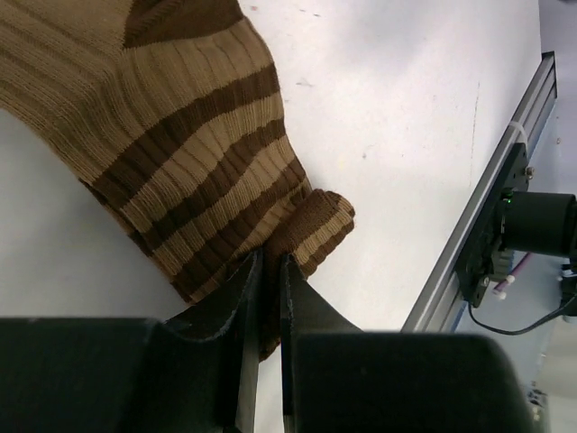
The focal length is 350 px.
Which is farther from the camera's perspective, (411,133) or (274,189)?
(411,133)

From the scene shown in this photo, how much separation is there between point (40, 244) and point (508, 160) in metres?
0.441

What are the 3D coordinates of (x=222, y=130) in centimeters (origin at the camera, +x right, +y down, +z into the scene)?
(-2.4, -3.3, 13.1)

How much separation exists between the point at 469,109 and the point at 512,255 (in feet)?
0.708

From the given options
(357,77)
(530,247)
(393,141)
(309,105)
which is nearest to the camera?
(309,105)

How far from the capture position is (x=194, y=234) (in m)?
0.129

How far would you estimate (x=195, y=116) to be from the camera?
0.122 m

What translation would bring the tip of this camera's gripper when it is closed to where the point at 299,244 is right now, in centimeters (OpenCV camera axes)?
(1.1, -0.7, 0.1)

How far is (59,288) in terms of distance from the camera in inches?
4.29

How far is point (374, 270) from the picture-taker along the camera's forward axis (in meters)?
0.235

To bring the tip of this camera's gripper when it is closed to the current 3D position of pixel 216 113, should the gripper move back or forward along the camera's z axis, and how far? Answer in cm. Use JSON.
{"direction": "back", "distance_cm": 2.2}

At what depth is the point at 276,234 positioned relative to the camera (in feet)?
0.500

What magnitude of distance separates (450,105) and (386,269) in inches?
5.97

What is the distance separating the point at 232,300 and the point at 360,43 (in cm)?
17.0

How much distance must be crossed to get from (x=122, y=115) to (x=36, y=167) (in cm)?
2.8

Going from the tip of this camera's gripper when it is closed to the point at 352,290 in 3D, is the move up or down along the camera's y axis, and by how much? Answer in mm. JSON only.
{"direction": "down", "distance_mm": 27}

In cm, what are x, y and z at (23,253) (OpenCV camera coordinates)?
(-7.7, 1.0, 10.2)

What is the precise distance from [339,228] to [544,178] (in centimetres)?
54.9

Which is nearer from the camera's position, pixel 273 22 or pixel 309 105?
pixel 273 22

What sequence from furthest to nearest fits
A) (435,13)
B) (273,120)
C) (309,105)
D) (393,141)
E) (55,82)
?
1. (435,13)
2. (393,141)
3. (309,105)
4. (273,120)
5. (55,82)

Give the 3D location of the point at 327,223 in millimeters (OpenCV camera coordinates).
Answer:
(18, 2, 155)

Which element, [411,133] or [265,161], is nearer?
[265,161]

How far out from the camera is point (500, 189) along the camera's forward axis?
367mm

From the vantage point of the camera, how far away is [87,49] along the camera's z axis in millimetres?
98

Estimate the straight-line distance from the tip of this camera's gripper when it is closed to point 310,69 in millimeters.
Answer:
96

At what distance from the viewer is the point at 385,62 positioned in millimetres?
217

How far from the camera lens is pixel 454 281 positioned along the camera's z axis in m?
0.331
